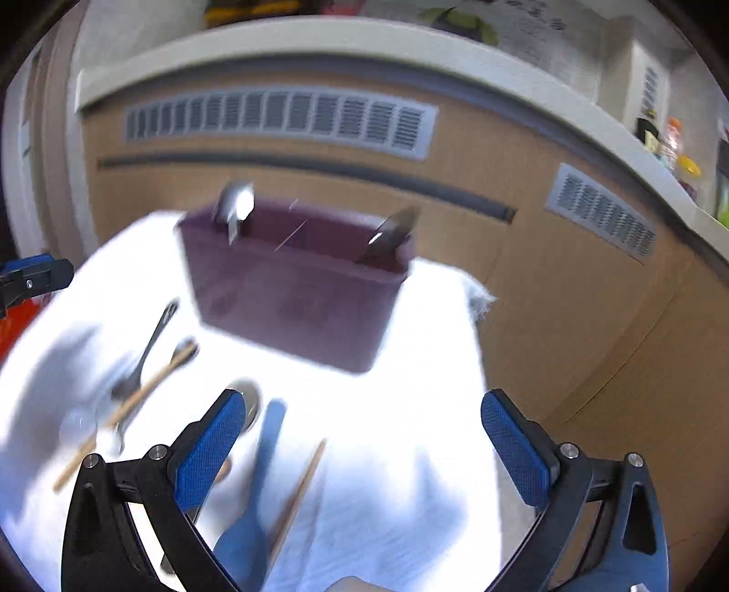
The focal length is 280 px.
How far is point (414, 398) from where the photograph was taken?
22.7 cm

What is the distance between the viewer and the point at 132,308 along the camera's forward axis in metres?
0.236

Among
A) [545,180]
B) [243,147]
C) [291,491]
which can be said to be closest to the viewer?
[291,491]

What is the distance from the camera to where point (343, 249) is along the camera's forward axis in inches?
9.48

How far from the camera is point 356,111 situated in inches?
11.86

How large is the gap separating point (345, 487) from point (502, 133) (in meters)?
0.424

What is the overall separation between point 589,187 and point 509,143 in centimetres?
15.5

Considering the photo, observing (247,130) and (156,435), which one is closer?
(156,435)

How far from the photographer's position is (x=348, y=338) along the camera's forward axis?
206 millimetres

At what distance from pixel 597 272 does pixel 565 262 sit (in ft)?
0.270

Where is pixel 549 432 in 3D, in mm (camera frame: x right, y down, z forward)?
(538, 356, 619)

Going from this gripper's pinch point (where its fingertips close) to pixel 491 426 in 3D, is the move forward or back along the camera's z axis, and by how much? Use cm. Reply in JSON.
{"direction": "back", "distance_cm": 3.5}

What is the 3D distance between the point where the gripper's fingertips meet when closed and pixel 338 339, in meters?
0.083

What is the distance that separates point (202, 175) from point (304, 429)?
0.430 m

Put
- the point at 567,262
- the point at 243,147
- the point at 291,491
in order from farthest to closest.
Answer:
the point at 567,262
the point at 243,147
the point at 291,491

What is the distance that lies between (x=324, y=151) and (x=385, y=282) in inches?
10.78

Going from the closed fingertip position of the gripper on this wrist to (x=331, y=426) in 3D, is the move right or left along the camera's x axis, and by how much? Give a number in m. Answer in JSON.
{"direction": "left", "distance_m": 0.025}

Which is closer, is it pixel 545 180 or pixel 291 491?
pixel 291 491

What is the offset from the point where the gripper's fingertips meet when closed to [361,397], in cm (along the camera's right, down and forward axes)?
(-0.2, 3.5, 9.1)

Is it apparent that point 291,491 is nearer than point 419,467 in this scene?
Yes

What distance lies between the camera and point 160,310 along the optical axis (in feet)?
0.799

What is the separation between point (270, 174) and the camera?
1.221 feet

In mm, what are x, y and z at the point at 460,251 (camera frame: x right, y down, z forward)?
(149, -89, 404)

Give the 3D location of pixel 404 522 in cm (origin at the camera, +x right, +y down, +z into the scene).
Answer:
(2.7, 14.1, 14.5)

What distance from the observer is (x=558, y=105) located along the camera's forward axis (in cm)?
21.9

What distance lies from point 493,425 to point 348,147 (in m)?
0.365

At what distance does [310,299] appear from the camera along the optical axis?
18.9 centimetres
